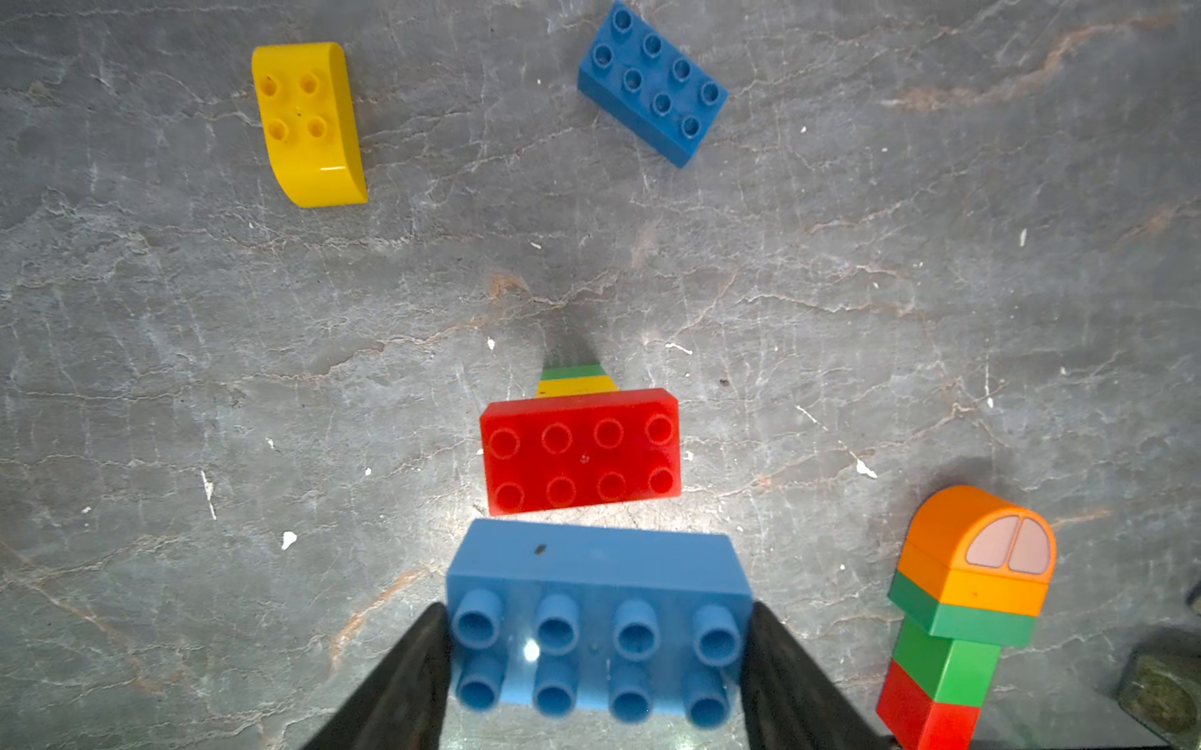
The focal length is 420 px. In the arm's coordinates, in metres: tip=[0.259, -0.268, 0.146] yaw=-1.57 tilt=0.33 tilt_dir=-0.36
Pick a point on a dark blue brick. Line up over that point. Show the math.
Dark blue brick: at (652, 80)
Going straight down, the gripper lands at: (596, 617)
Offset right in the picture ~ 0.042 m
Offset up in the picture ~ 0.160 m
Picture right, in the arm's axes = (cos(yaw), sin(yaw)) = (cos(-1.57), sin(-1.57)) = (0.001, -1.000)
Picture up, in the arm's axes = (-sin(yaw), cos(yaw)) = (1.000, 0.001)
Move = offset right * picture right + offset up * picture up = 0.042 * (0.001, -1.000) + 0.160 * (1.000, 0.001) = (0.160, -0.042) m
Target = tip + move = (0.259, -0.268) + (0.160, -0.042) = (0.419, -0.310) m
Length of the move = sqrt(0.160**2 + (-0.042)**2) = 0.165 m
Lined up before the move (within 0.02 m)? 0.165 >= 0.02, so no
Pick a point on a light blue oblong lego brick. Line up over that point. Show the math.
Light blue oblong lego brick: at (597, 624)
Going straight down, the gripper lands at: (596, 617)
Offset right in the picture ~ 0.000 m
Offset up in the picture ~ 0.005 m
Picture right, in the arm's axes = (cos(yaw), sin(yaw)) = (cos(-1.57), sin(-1.57)) = (0.001, -1.000)
Picture up, in the arm's axes = (-sin(yaw), cos(yaw)) = (1.000, 0.001)
Move = offset right * picture right + offset up * picture up = 0.000 * (0.001, -1.000) + 0.005 * (1.000, 0.001) = (0.005, 0.000) m
Target = tip + move = (0.259, -0.268) + (0.005, 0.000) = (0.264, -0.268) m
Length of the move = sqrt(0.005**2 + 0.000**2) = 0.005 m
Lined up before the move (within 0.02 m)? 0.005 < 0.02, so yes
